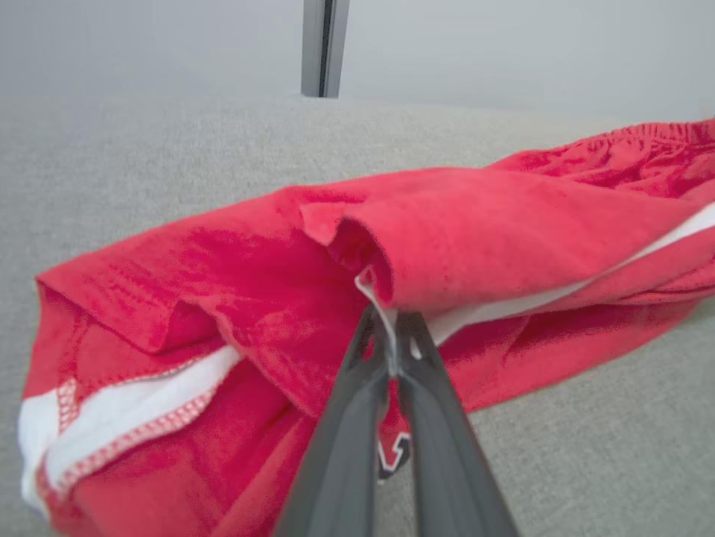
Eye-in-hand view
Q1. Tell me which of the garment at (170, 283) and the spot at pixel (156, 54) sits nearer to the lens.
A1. the garment at (170, 283)

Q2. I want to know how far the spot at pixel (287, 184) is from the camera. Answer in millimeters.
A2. 216 mm

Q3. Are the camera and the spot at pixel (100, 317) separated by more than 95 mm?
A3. yes

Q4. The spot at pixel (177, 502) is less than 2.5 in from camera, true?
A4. no

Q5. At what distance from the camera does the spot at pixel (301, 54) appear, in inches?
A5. 23.4 in

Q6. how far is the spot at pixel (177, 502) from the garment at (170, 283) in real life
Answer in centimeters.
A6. 6.9 cm

